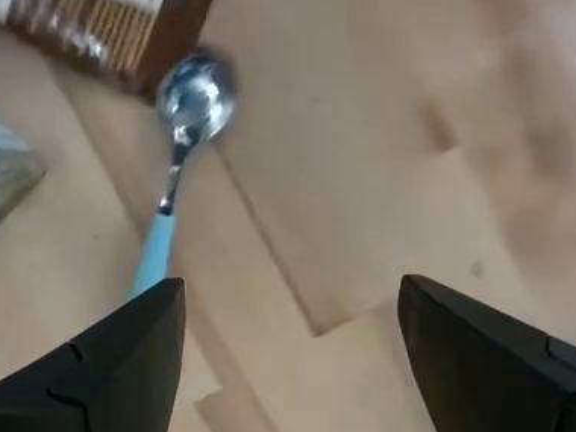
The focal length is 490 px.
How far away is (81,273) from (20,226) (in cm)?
3.0

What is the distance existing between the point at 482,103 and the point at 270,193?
0.306 ft

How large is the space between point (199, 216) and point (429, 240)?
0.310ft

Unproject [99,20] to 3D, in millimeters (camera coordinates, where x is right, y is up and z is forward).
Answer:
(-72, 74, 182)

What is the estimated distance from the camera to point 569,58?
20.7 cm

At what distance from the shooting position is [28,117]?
18.8 centimetres

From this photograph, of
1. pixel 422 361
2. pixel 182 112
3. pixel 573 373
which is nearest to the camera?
pixel 573 373

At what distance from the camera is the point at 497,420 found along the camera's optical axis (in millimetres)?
74

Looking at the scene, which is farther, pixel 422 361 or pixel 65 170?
pixel 65 170

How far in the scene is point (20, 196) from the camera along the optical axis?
0.186m

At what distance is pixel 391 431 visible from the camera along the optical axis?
21.0 centimetres

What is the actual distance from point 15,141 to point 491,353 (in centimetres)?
17.4

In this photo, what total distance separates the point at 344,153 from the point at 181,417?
5.02 inches

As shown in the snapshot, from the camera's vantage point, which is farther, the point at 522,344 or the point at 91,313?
the point at 91,313

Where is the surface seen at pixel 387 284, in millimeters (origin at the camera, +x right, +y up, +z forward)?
(40, -28, 205)

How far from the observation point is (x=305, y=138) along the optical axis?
0.652ft

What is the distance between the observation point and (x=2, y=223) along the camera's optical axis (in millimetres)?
189

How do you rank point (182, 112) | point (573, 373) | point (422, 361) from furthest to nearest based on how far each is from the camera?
point (182, 112), point (422, 361), point (573, 373)

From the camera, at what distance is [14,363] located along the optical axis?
19.3 cm

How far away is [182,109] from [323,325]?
103mm

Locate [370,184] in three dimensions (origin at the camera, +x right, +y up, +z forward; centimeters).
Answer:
(3.3, 1.3, 20.2)

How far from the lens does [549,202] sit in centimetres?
21.0

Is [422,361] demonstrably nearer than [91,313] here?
Yes
